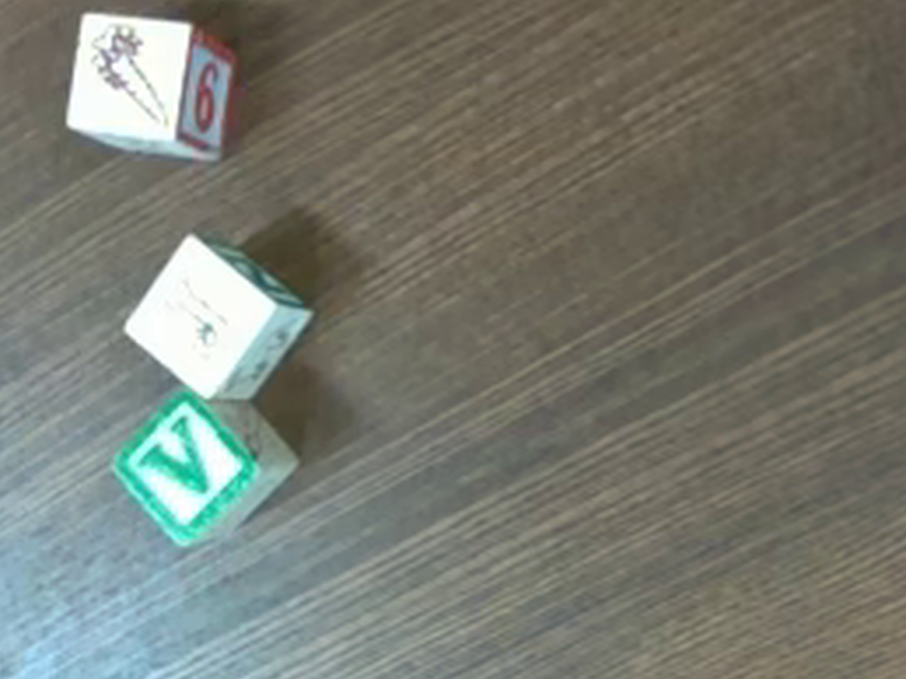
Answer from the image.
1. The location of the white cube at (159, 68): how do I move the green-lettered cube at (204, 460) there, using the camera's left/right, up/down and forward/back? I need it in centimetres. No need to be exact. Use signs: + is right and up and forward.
(-1, 10, 0)
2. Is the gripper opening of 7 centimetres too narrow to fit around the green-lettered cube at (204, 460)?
no
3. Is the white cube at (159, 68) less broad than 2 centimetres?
no
